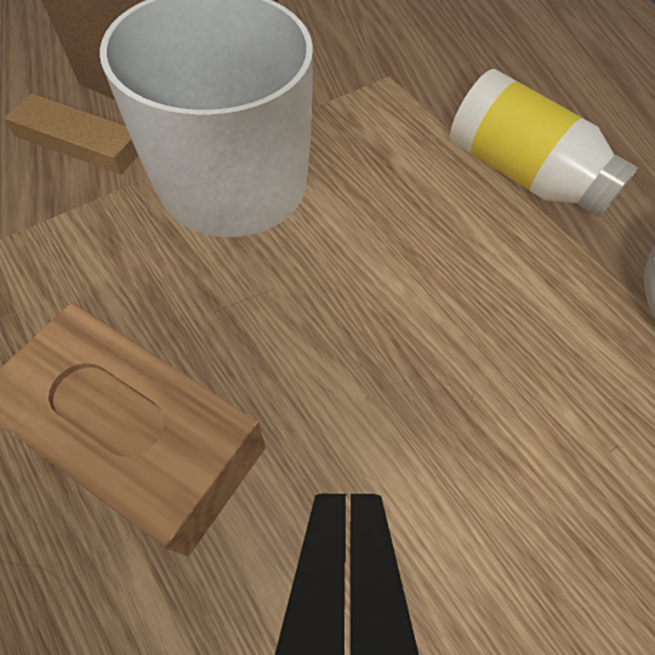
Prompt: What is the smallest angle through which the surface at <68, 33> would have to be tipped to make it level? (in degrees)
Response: 90°

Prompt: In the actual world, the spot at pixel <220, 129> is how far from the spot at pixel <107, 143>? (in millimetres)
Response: 109 millimeters

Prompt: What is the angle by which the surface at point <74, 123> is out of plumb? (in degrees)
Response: 90°

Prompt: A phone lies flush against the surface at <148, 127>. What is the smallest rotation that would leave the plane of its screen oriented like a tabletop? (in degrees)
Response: 90°

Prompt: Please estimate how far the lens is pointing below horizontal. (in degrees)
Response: 61°

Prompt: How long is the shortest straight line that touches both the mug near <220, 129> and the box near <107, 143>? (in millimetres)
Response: 15 millimeters

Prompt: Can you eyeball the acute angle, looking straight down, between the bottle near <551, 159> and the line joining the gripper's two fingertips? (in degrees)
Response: 42°

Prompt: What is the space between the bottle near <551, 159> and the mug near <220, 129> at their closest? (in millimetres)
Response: 83 millimeters

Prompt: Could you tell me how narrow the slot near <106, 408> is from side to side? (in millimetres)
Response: 21 millimeters

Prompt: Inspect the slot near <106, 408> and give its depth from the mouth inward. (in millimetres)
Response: 4 millimeters

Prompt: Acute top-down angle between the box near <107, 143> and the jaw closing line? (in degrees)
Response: 21°

